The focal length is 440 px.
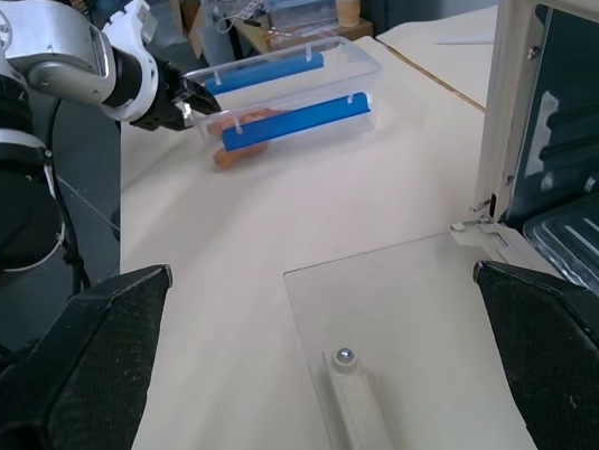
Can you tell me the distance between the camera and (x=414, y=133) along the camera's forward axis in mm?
459

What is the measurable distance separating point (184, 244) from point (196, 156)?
14.7 centimetres

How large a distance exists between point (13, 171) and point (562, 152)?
34.4 cm

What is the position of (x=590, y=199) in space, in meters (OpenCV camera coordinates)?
(0.193, -0.017, 0.289)

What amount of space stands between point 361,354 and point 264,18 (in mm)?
1129

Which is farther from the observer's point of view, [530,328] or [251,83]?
[251,83]

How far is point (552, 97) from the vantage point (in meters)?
0.244

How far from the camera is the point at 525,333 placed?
8.1cm

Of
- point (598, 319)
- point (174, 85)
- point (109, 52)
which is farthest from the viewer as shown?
point (174, 85)

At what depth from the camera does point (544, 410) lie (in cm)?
7.4

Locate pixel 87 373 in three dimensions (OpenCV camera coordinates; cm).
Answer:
(-3.0, 2.1, 6.3)

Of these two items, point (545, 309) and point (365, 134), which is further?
point (365, 134)

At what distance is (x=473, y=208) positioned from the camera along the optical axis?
30.0cm

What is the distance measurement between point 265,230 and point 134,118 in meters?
0.159

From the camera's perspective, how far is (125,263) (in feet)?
1.212

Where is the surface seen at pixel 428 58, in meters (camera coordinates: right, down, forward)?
(0.173, -0.225, 0.600)

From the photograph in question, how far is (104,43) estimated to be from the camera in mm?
352

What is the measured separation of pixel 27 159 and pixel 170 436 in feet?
0.657

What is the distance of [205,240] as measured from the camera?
38.1 centimetres

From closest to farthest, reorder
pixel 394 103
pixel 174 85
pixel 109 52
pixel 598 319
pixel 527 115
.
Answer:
1. pixel 598 319
2. pixel 527 115
3. pixel 109 52
4. pixel 174 85
5. pixel 394 103

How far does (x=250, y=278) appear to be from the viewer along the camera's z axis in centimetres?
33.7

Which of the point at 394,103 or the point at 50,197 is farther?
the point at 394,103

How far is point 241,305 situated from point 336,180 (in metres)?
0.161
